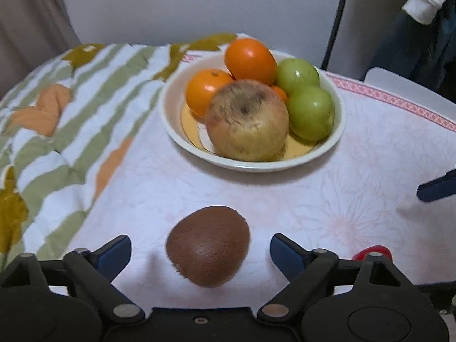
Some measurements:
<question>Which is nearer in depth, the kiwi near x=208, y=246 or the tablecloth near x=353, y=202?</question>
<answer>The kiwi.</answer>
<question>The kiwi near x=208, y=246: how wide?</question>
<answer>Roughly 0.061 m.</answer>
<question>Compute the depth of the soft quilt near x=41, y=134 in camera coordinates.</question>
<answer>Roughly 0.571 m.</answer>
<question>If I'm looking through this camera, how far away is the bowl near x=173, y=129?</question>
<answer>Roughly 0.232 m.</answer>
